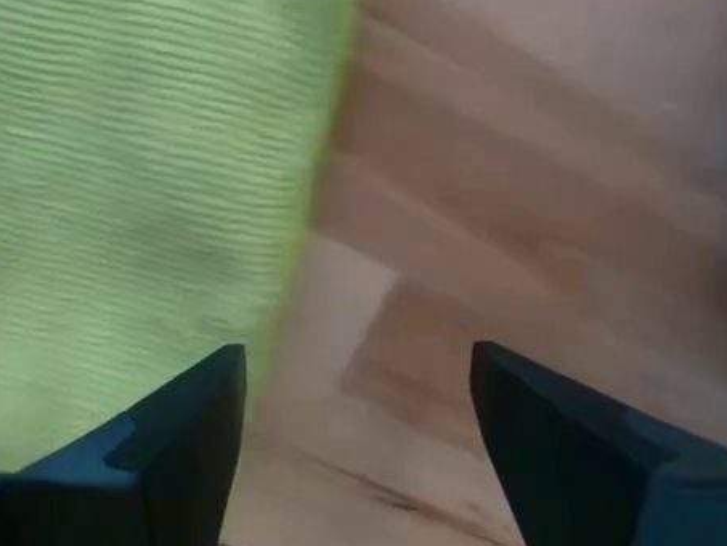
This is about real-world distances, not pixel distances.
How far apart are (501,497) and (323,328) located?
6.2cm

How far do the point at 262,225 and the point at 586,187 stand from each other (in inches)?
2.76

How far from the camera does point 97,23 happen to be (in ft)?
0.35

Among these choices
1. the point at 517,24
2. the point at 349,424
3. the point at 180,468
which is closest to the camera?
the point at 180,468

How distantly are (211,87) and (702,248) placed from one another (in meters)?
0.11

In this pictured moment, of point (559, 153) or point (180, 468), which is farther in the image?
point (559, 153)

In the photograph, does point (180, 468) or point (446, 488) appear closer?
point (180, 468)

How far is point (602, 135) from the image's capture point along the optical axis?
0.370 ft

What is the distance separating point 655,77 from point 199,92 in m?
0.09

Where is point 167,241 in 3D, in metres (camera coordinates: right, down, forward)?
(-0.046, -0.007, 0.117)

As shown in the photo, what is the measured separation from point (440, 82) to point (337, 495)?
10.1cm

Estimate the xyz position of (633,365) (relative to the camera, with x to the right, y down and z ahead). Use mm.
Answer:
(61, 21, 125)

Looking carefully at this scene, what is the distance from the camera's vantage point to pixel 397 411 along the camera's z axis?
12.7 centimetres

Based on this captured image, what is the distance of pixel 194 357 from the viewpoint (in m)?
0.12

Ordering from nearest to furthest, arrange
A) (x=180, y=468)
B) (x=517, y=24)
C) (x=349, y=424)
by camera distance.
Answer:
(x=180, y=468) → (x=517, y=24) → (x=349, y=424)

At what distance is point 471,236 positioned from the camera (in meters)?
0.12

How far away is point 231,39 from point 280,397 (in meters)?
0.08

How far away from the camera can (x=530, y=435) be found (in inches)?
3.35

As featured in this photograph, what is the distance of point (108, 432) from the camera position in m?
0.06

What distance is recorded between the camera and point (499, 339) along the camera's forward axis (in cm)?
12.3

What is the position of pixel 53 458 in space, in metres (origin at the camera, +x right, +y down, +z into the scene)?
(-0.037, 0.022, 0.057)

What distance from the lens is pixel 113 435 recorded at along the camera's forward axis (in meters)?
0.06

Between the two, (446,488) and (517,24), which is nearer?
(517,24)
